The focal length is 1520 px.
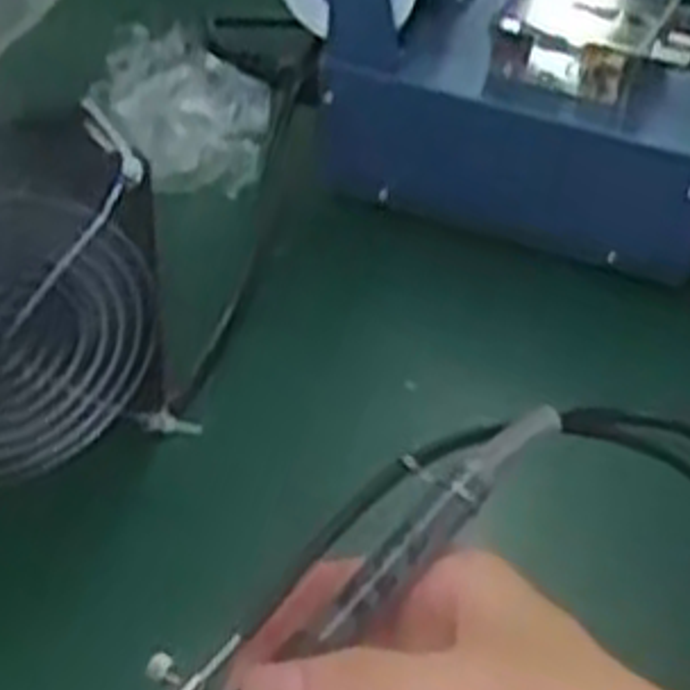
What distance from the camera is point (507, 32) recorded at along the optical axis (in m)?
0.675

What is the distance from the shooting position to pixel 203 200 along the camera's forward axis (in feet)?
2.326

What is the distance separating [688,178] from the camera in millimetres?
632

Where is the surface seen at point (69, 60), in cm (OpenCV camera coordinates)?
(-14.8, -15.2, 84.0)

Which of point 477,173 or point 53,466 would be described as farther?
point 477,173

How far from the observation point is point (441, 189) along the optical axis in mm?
681

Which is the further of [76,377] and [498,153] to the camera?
[498,153]

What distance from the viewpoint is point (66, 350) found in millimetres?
526

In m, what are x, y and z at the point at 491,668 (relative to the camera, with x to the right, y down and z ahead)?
(0.037, 0.082, 0.380)

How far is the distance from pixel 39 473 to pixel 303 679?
19.0 cm

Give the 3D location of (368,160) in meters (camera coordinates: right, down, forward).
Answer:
(0.011, -0.082, 0.687)

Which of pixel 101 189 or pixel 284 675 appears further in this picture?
pixel 101 189

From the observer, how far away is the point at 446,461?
42.4cm

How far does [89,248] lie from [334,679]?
19.4 cm

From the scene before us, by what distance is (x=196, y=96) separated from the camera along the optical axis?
0.729m

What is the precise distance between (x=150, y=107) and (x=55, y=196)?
22.4cm

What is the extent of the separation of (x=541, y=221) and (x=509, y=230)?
1.6 centimetres

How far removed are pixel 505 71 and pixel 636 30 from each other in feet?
0.193

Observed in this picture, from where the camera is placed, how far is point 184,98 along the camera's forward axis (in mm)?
721

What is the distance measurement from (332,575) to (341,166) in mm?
308

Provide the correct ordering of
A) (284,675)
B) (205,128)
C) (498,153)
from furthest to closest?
1. (205,128)
2. (498,153)
3. (284,675)

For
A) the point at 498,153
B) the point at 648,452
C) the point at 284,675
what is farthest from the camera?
the point at 498,153

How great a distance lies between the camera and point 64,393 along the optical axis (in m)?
0.533
